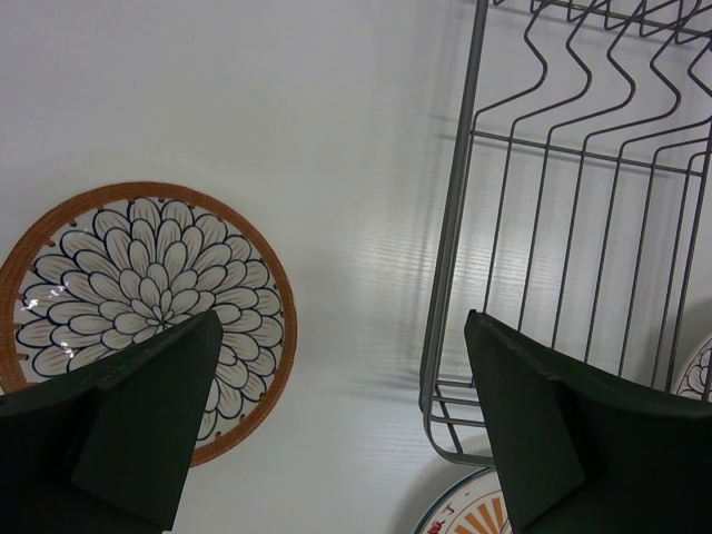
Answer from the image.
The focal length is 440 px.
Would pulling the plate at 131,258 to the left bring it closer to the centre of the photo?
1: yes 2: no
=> 2
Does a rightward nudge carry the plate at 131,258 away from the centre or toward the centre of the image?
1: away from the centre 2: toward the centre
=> 2
